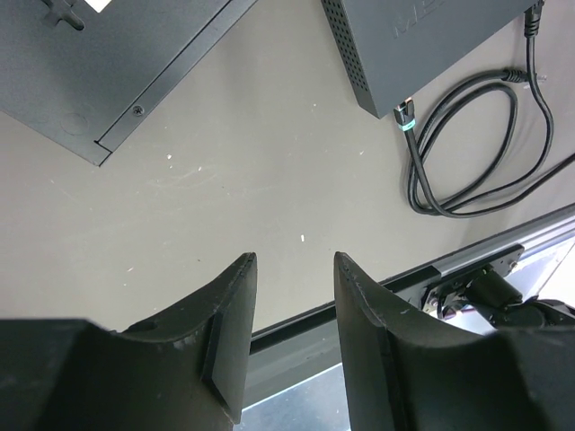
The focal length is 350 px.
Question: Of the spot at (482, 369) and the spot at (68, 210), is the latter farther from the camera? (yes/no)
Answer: yes

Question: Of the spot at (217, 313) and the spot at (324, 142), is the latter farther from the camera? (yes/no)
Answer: yes

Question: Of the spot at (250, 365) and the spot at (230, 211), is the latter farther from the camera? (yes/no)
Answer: no

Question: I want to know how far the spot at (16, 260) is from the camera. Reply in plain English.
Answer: That's 21.0cm.

